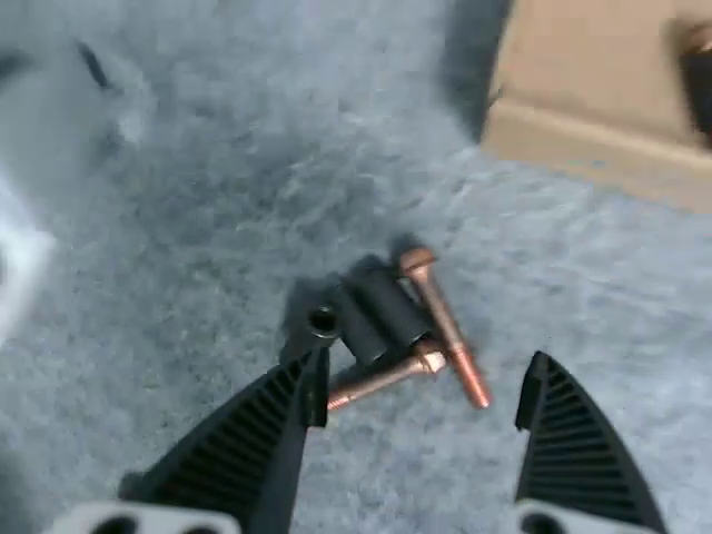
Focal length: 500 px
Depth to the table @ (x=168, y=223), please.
23.8 centimeters
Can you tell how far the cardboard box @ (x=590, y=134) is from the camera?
17.1 centimeters
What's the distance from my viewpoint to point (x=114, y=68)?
25.0 centimeters
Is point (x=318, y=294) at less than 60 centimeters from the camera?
yes
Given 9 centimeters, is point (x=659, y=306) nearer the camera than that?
no
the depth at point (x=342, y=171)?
23.0 centimeters
